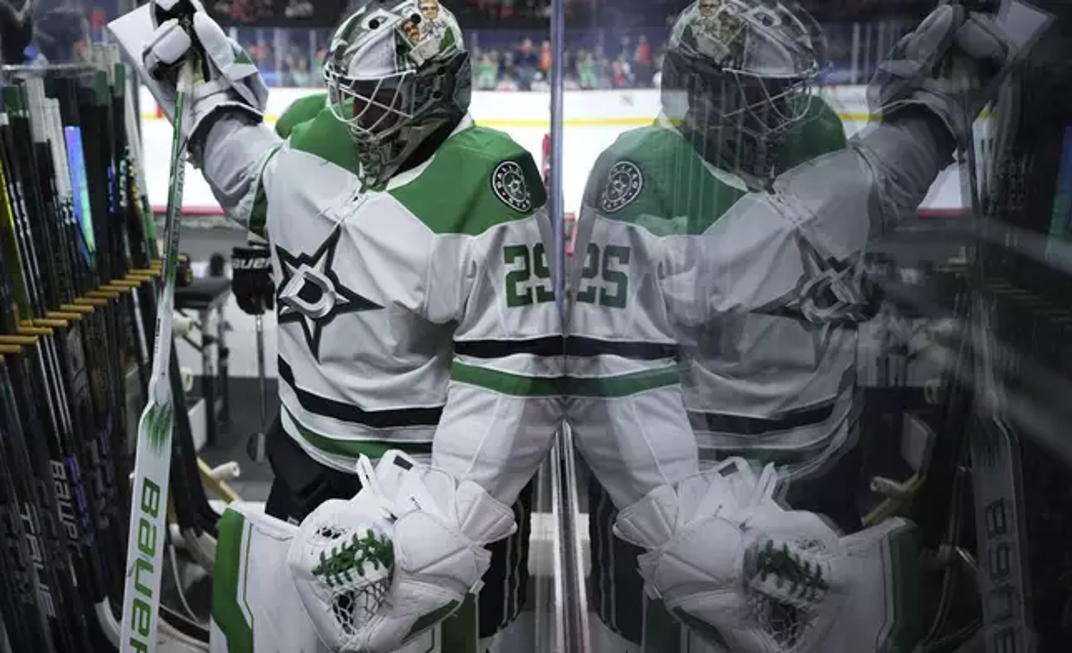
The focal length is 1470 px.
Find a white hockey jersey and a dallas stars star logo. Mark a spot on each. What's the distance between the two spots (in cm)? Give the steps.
White hockey jersey: at (405, 295), depth ≈ 258.4 cm
Dallas stars star logo: at (315, 292), depth ≈ 264.5 cm
Gap across the image ≈ 16.7 cm
Depth gap = 264.5 − 258.4 = 6.1 cm
Straight-line distance = √(gap across the image² + depth gap²) = √(16.7² + 6.1²) = 17.8 cm
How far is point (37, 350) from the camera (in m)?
3.240
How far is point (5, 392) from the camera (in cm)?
314.0
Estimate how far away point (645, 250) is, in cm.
235.7
